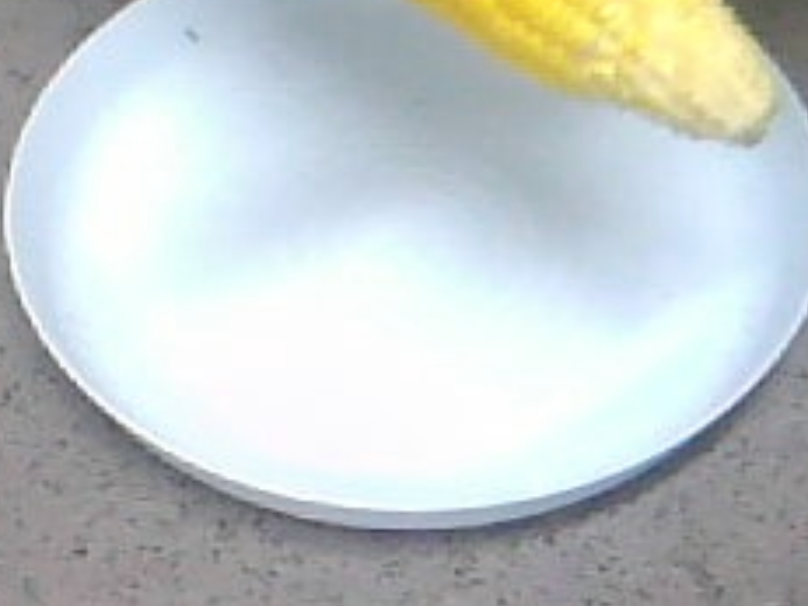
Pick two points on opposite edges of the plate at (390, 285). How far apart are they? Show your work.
Physical size: about 17.5 cm
Edges: (18, 142), (769, 366)
Size in the image = sqrt((769 - 18)^2 + (366 - 142)^2) = 784 px
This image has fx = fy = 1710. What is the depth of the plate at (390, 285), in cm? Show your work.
Depth = focal length * physical size / size in the image = 1710 * 17.5 / 784 = 38.2 cm
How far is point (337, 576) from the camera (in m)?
0.351
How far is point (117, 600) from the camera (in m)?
0.351
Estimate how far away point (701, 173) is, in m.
0.401
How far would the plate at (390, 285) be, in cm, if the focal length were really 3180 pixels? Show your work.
Depth = focal length * physical size / size in the image = 3180 * 17.5 / 784 = 71.0 cm
